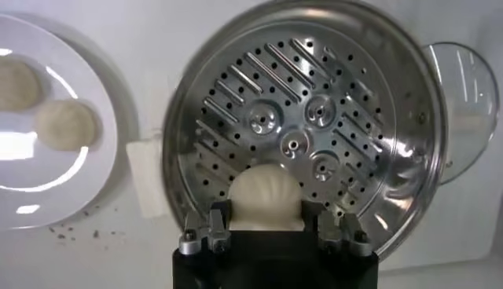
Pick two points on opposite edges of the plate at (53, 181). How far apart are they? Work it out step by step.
True size ≈ 28.5 cm
Opposite edges: (58, 38), (58, 221)
Size in pixels = 221 − 38 = 183 px
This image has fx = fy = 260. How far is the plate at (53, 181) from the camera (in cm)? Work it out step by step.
Distance from the camera = focal length × true size / size in pixels = 260 × 28.5 / 183 = 40.5 cm
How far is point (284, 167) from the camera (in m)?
0.340
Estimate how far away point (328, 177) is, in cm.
34.8
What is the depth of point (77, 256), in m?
0.447
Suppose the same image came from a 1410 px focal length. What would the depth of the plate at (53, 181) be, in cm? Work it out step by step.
Distance from the camera = focal length × true size / size in pixels = 1410 × 28.5 / 183 = 219.6 cm
